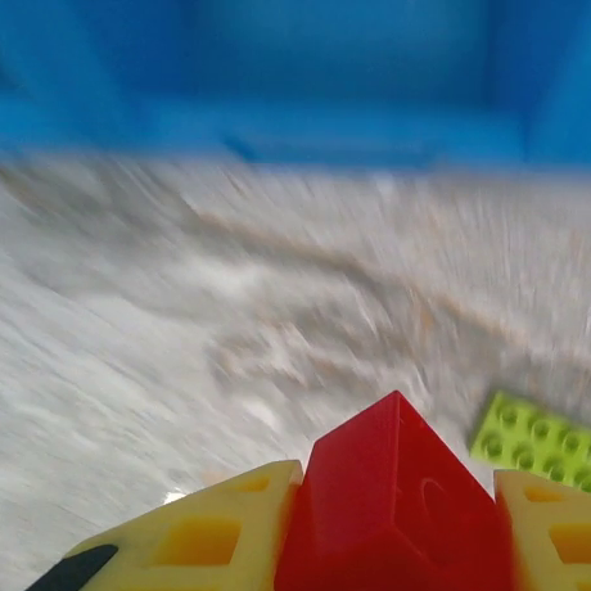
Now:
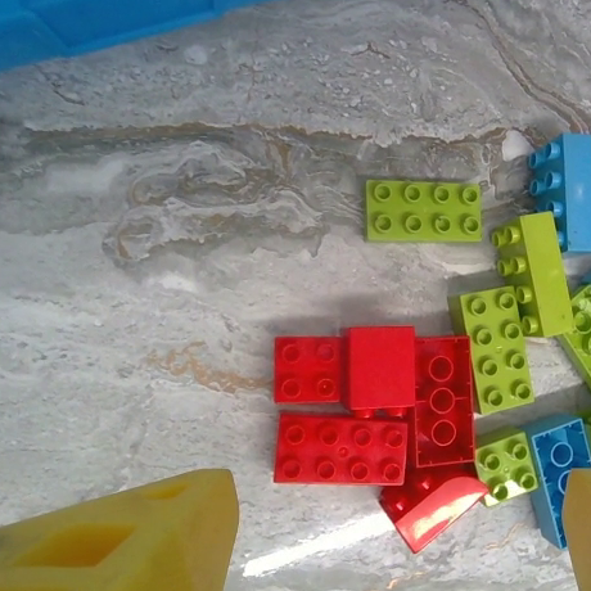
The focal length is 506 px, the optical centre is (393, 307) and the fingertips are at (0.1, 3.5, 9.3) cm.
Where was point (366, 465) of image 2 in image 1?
out of view
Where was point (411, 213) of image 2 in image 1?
[528, 449]
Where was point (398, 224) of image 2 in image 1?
[510, 454]
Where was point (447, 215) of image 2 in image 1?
[566, 465]
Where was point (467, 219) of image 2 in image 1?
[585, 477]
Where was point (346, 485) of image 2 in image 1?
out of view
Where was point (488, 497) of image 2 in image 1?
out of view
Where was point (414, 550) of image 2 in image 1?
out of view
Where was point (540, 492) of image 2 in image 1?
out of view
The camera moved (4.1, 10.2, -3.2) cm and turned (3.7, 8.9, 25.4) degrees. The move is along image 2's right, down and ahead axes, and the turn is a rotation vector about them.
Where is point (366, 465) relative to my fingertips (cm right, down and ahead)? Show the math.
Match in image 1: out of view, so can't triangulate
Estimated depth ≈ 24.2 cm
Right of the camera = (x - centre x) × depth / focal length = (366 - 393) × 24.2 / 506 = -1.3 cm
Down from the camera = (y - centre y) × depth / focal length = (465 - 307) × 24.2 / 506 = 7.6 cm
From the fingertips = (right, down, depth) - fingertips = (-1.3, 7.6, 24.2) - (0.1, 3.5, 9.3) = (-1.4, 4.1, 14.9) cm
Is that point where the fingertips would close? no
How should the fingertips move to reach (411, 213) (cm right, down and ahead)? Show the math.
Match in image 1: (528, 449)
Lens distortion: small
With the camera's turn undone = (528, 449) rotated by (-3.7, -8.9, -25.4) degrees = (504, 424)
Parallax in y = 424 - 213 = 211 px
Pixels from centre = 424 - 307 = 117 px
Depth = (focal length × move down - pixels from centre × move ahead) / parallax = (506 × 10.2 - 117 × (-3.2)) / 211 = (5161.2 - (-374.4)) / 211 = 5535.6 / 211 = 26.2 cm
Right of the camera = (x - centre x) × depth / focal length = (411 - 393) × 26.2 / 506 = 0.9 cm
Down from the camera = (y - centre y) × depth / focal length = (213 - 307) × 26.2 / 506 = -4.9 cm
From the fingertips = (right, down, depth) - fingertips = (0.9, -4.9, 26.2) - (0.1, 3.5, 9.3) = (0.8, -8.4, 16.9) cm
Is that point where the fingertips would close? no
